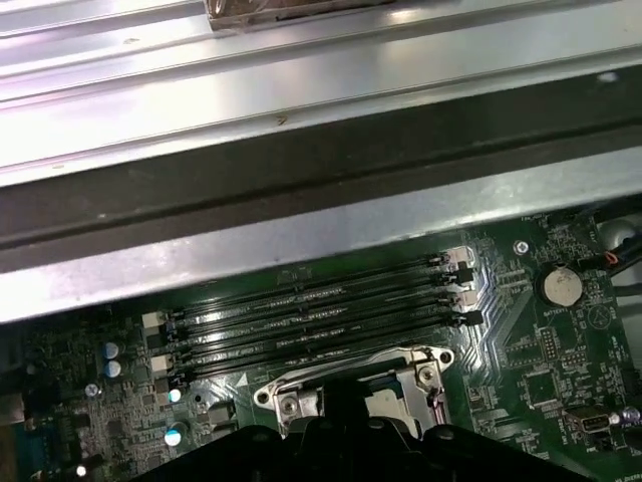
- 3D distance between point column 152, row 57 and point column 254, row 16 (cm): 6.6
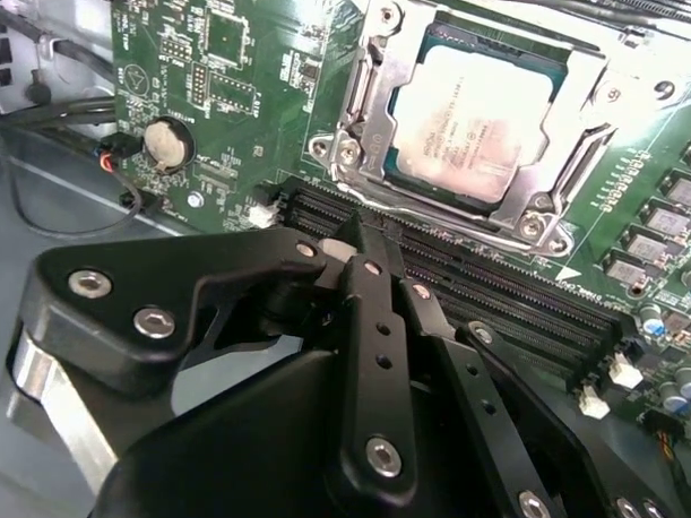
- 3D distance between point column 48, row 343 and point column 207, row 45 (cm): 13.7
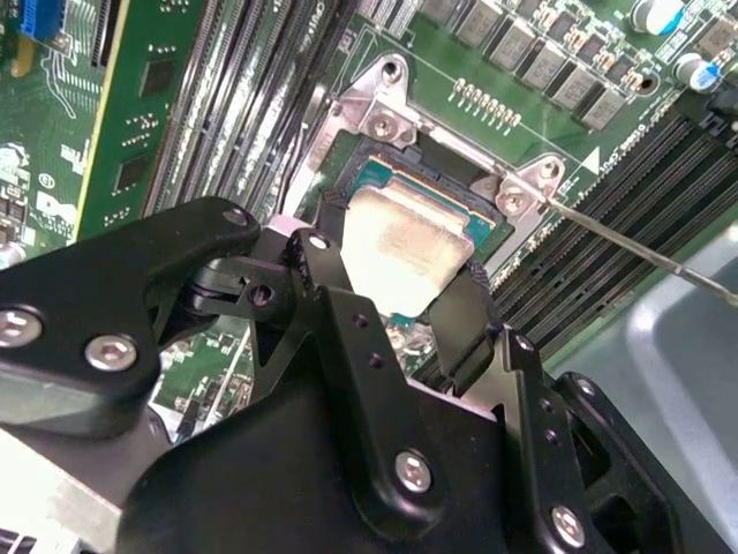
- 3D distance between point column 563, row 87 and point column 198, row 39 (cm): 9.7
